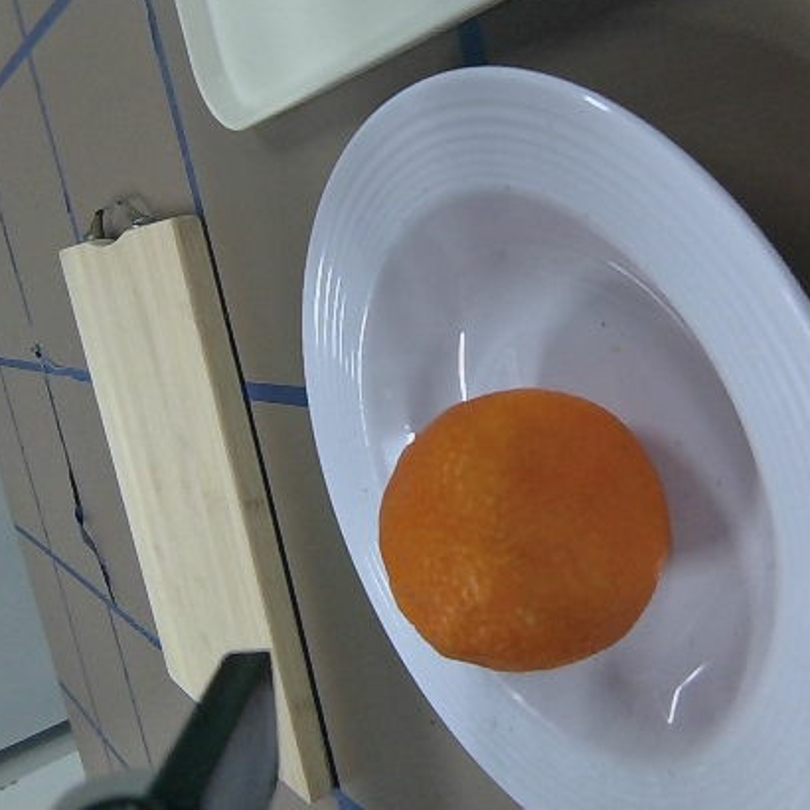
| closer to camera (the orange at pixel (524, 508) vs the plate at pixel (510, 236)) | the orange |
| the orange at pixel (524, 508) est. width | 2.8 in |
